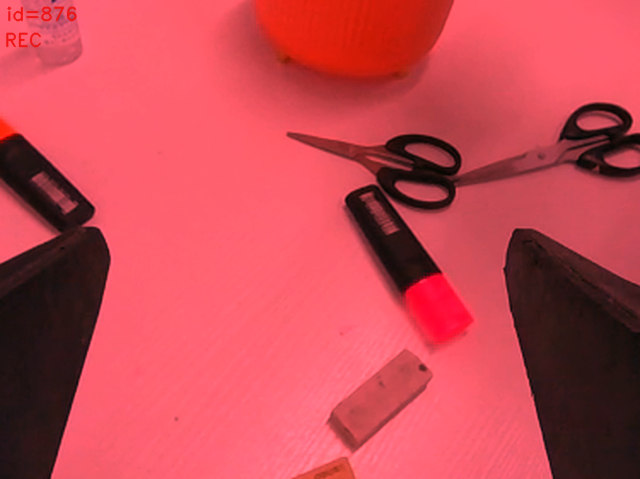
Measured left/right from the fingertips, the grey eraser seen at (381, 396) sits 32 millimeters to the right.
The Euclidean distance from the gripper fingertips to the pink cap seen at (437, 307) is 231 millimeters.
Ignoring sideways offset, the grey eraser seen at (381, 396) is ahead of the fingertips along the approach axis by 41 millimeters.
